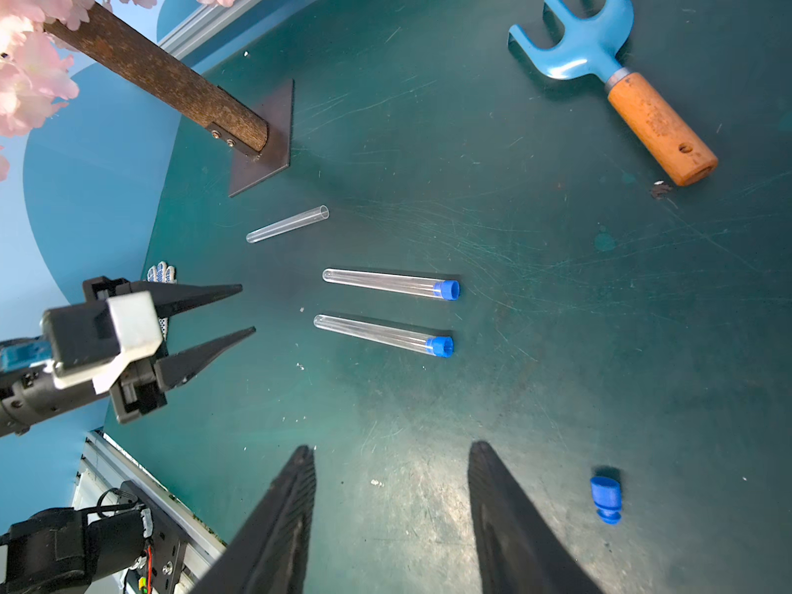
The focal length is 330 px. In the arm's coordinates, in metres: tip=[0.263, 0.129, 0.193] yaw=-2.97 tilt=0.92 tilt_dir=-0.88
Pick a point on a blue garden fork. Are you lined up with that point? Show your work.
Blue garden fork: pixel (629, 87)
Going straight down, the gripper lands at: (523, 421)
Offset right in the picture ≈ 0.097 m
Offset up in the picture ≈ 0.206 m
Picture right, in the arm's axes = (cos(yaw), sin(yaw)) = (cos(-2.97), sin(-2.97)) = (-0.985, -0.171)
Picture up, in the arm's axes = (-sin(yaw), cos(yaw)) = (0.171, -0.985)
Move = offset right × picture right + offset up × picture up = 0.097 × (-0.985, -0.171) + 0.206 × (0.171, -0.985) = (-0.060, -0.219) m
New position = tip + move = (0.263, 0.129) + (-0.060, -0.219) = (0.203, -0.090) m
Distance to move = √((-0.060)² + (-0.219)²) = 0.227 m
Lined up (within 0.02 m)? 0.227 ≥ 0.02, so no
